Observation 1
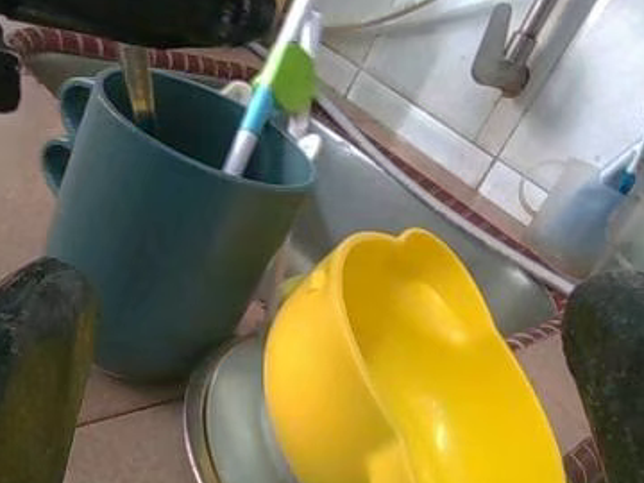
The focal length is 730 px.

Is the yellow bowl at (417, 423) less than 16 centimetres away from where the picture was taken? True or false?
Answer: false
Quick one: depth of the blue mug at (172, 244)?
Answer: 23.2 centimetres
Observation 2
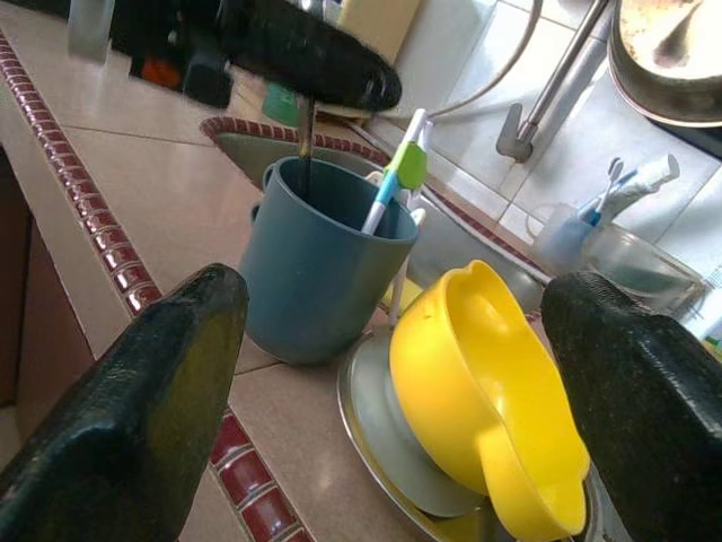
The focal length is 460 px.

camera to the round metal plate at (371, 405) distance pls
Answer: 21.0 centimetres
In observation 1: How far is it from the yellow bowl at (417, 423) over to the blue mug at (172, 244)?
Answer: 11.0 centimetres
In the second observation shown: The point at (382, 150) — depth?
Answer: 75.0 centimetres
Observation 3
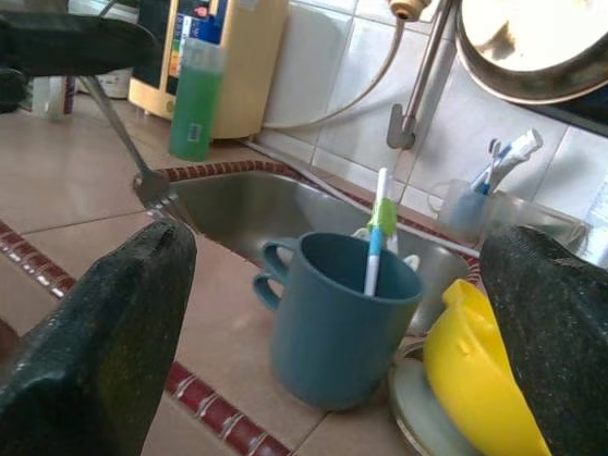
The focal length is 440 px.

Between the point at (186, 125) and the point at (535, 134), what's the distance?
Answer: 48.3 centimetres
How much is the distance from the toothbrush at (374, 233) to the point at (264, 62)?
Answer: 57.7 centimetres
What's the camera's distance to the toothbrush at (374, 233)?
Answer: 29.5 centimetres
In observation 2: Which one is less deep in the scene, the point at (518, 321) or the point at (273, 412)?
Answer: the point at (273, 412)
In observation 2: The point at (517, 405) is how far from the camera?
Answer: 24.4 centimetres
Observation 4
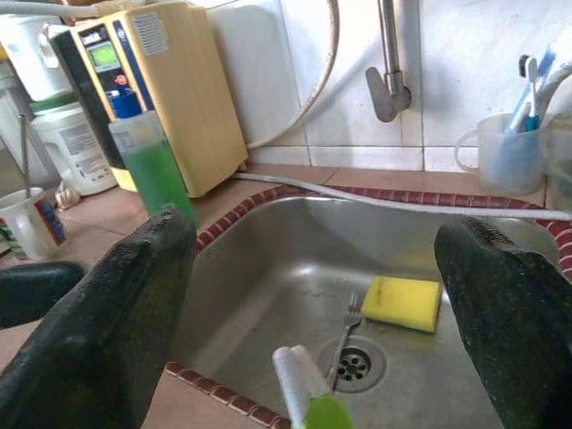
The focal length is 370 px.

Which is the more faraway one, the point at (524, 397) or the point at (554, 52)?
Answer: the point at (554, 52)
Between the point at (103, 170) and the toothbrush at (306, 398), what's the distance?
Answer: 73.4 centimetres
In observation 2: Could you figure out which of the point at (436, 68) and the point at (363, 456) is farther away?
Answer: the point at (436, 68)
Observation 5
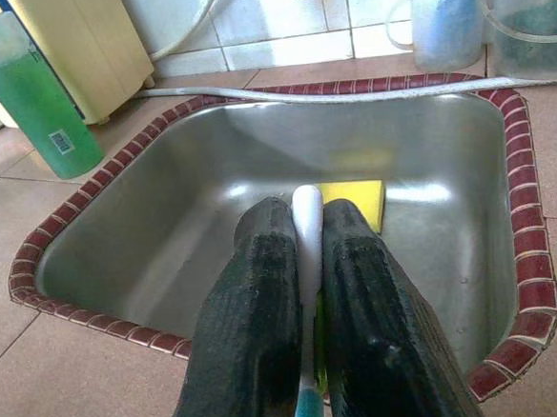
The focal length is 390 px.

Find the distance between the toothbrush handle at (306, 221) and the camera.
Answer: 8.8 centimetres
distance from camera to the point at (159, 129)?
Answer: 49.1 centimetres
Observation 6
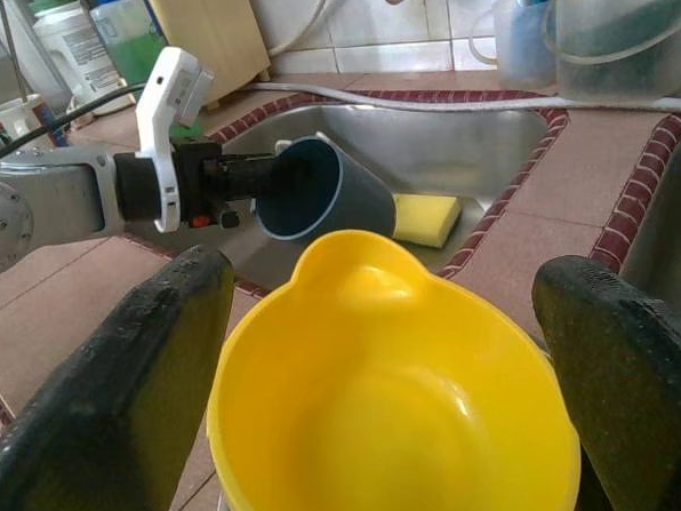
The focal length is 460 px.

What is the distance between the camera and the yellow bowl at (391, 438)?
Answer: 17.0 centimetres
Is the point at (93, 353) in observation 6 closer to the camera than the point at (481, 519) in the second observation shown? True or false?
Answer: true
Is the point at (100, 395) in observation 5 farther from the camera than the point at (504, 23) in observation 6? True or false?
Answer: false
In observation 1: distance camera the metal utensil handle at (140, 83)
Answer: 24.1 centimetres
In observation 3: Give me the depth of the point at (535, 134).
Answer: 56.7 centimetres
